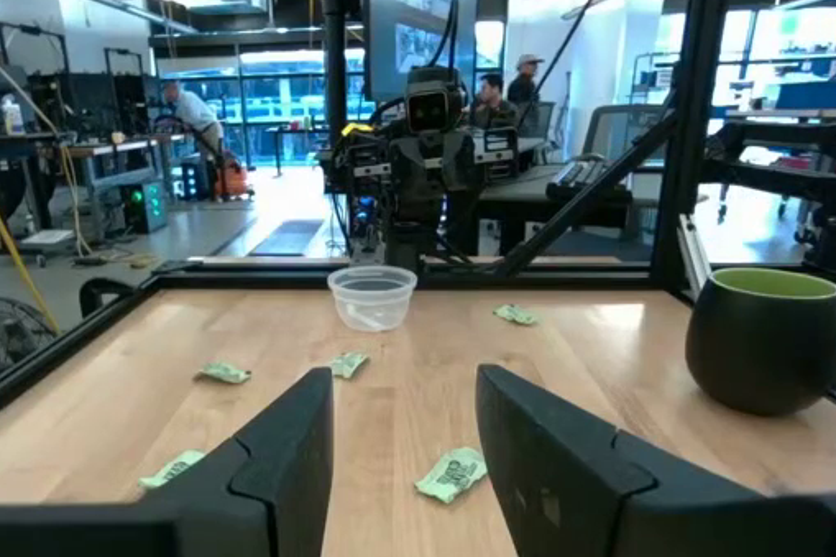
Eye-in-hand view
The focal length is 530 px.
How far is it from the fingertips to the green dark-rimmed bowl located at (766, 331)? Reply in plain English.
I estimate 42.3 cm.
